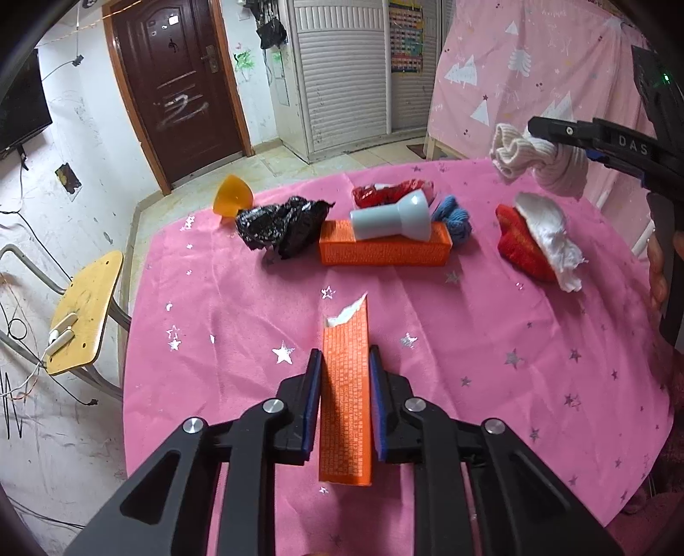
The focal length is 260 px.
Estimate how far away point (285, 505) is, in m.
0.10
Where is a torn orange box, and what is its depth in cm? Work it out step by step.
Pixel: (338, 248)
Edge pixels: (319, 242), (452, 243)
Size in the image = sqrt((452 - 319)^2 + (243 - 242)^2) = 133 px
True size: about 9.1 cm
Distance from the camera = focal length * true size / size in the image = 260 * 9.1 / 133 = 17.8 cm
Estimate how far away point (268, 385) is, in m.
0.14
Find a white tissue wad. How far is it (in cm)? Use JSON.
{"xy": [545, 219], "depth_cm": 13.8}
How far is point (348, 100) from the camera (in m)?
1.54
